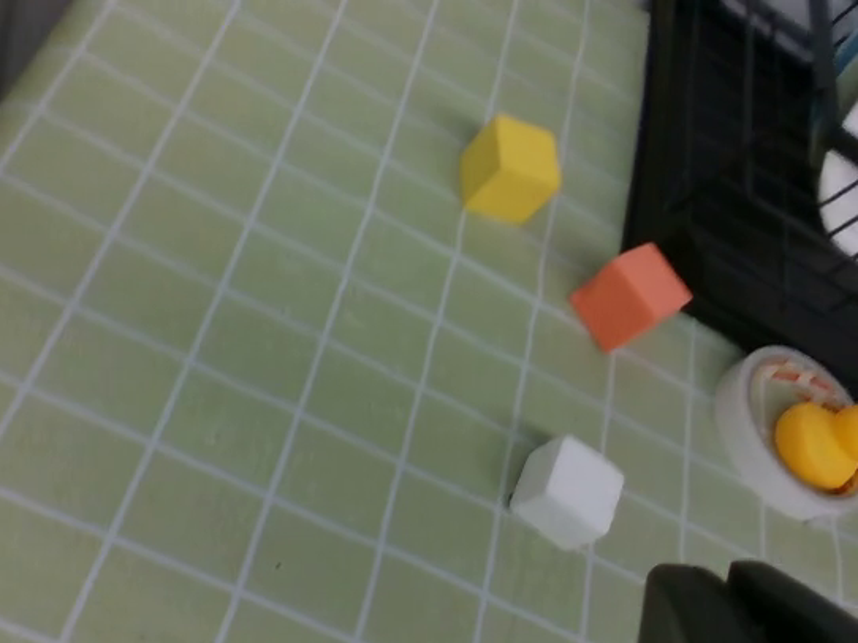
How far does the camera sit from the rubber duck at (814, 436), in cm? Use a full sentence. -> Looking through the camera, the rubber duck at (814, 436) is about 49.2 centimetres away.
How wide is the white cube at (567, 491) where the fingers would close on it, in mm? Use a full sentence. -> The width across the white cube at (567, 491) works out to 46 millimetres.
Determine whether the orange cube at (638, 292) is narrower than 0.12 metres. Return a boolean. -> True
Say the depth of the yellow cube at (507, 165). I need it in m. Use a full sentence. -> Along the camera's viewing axis, the yellow cube at (507, 165) is 0.478 metres out.
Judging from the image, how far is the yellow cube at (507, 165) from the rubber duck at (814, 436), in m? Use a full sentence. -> The yellow cube at (507, 165) and the rubber duck at (814, 436) are 0.209 metres apart.
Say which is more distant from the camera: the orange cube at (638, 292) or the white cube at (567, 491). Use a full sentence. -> Of the pair the orange cube at (638, 292) and the white cube at (567, 491), the one farther out is the orange cube.
